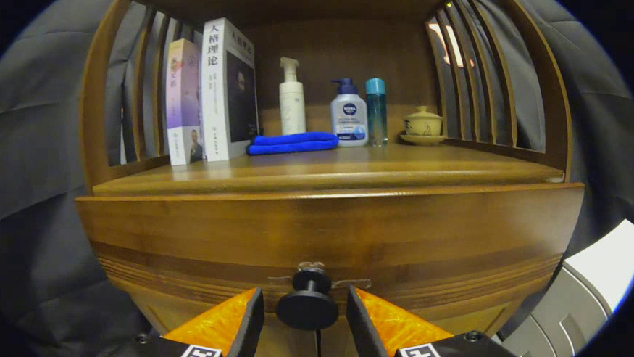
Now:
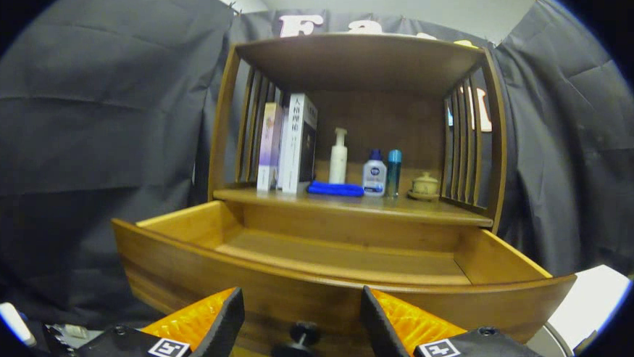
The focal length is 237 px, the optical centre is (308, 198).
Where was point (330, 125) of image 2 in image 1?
[274, 61]
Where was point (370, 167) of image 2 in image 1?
[342, 104]
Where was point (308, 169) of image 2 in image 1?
[248, 122]
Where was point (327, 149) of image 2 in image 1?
[274, 91]
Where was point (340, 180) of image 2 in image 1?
[299, 129]
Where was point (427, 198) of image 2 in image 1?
[429, 141]
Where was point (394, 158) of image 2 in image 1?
[374, 89]
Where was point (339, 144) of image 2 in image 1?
[289, 79]
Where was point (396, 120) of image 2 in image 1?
[364, 45]
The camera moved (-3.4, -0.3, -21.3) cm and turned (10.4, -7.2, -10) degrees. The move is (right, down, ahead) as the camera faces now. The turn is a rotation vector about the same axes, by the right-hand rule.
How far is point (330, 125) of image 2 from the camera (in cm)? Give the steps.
In image 1: (274, 61)
Lens distortion: too large to triangulate
Depth by eye ≈ 71.5 cm
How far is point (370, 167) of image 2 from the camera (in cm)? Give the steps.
In image 1: (342, 104)
Lens distortion: too large to triangulate
Depth by eye ≈ 58.4 cm
